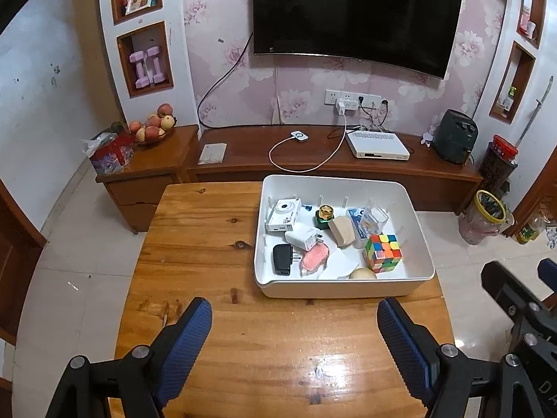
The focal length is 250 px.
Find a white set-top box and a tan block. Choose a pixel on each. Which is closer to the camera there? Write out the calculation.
White set-top box: at (378, 145), depth ≈ 117.6 cm
Tan block: at (342, 230), depth ≈ 47.5 cm
Comparison: 47.5 < 117.6
Closer: tan block
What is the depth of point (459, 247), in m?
1.295
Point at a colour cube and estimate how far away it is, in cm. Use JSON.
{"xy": [383, 252], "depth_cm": 42.3}
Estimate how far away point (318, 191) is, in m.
0.521
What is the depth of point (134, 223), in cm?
119.1
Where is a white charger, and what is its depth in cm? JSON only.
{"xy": [306, 238], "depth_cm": 44.9}
